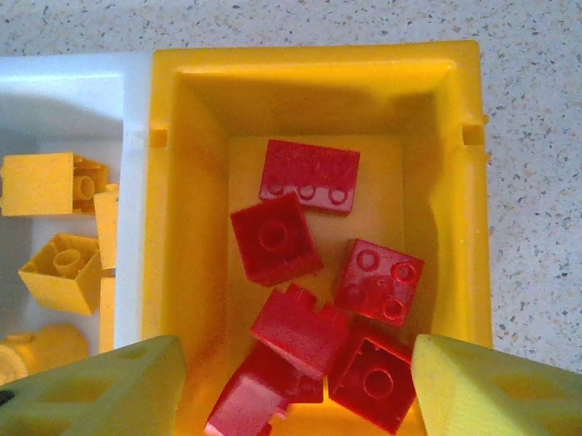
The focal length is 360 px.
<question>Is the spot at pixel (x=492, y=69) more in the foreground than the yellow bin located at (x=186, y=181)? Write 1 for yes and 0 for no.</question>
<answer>0</answer>
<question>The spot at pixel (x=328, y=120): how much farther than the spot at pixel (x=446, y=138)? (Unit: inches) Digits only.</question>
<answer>1.8</answer>
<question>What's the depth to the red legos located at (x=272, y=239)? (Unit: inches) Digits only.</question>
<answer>6.2</answer>
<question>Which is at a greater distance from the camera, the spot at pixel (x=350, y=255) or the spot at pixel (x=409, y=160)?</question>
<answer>spot at pixel (x=409, y=160)</answer>
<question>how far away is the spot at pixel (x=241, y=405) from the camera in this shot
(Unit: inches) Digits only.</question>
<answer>5.7</answer>
